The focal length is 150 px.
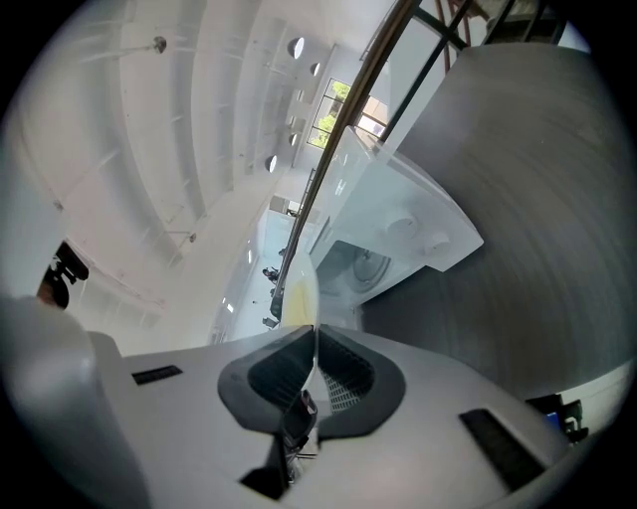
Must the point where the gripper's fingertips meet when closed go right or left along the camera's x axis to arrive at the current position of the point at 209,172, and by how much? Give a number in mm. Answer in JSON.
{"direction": "left", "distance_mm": 2906}

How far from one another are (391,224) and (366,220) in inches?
1.25

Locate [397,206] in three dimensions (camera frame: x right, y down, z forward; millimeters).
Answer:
(92, -57, 157)

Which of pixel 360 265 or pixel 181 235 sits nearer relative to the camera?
pixel 360 265

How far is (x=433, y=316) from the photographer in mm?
256

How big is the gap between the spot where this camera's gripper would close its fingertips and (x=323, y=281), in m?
0.440

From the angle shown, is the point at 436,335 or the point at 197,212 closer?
the point at 436,335

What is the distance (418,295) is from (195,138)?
4378 millimetres

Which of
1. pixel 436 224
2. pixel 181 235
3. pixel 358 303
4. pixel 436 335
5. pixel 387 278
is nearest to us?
pixel 436 224

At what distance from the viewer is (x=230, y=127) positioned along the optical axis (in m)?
3.016

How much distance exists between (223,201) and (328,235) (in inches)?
213.22

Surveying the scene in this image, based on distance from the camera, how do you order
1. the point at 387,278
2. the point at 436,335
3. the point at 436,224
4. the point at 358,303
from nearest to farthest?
the point at 436,224 < the point at 436,335 < the point at 387,278 < the point at 358,303

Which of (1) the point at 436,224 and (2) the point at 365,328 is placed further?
(2) the point at 365,328

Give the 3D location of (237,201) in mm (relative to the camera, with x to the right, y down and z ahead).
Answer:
(-2700, -1844, 4572)

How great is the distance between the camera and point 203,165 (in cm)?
291.6

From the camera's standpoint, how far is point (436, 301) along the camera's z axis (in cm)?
26.0

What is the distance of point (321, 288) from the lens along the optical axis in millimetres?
521

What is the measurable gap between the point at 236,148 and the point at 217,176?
1.037 metres

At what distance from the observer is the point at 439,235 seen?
0.571ft

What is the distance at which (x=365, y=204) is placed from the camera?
0.167 m

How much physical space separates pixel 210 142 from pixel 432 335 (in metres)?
4.802

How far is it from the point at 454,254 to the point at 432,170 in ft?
0.975

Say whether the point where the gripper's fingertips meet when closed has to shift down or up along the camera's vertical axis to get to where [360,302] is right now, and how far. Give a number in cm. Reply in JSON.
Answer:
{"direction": "down", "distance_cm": 9.9}

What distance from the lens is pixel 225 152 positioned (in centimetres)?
342.6

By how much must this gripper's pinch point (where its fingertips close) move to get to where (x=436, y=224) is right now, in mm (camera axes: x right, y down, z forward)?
(160, -94, 56)

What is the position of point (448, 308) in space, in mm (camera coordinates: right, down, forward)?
(254, 103, 231)

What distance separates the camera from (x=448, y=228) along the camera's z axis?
164mm
